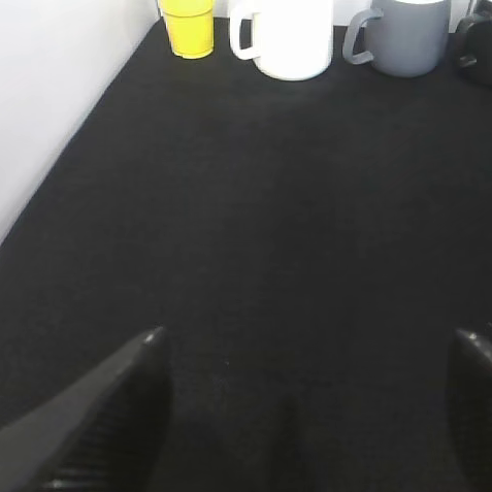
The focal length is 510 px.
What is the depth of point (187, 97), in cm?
51.4
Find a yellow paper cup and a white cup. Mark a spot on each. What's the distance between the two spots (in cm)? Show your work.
Yellow paper cup: pixel (188, 18), depth ≈ 54.8 cm
White cup: pixel (291, 48), depth ≈ 52.4 cm
Offset across the image ≈ 11.8 cm
Depth offset = 54.8 - 52.4 = 2.4 cm
Distance = √(offset across the image² + depth offset²) = √(11.8² + 2.4²) = 12.0 cm
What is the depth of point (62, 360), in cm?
31.4
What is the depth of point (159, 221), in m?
0.395
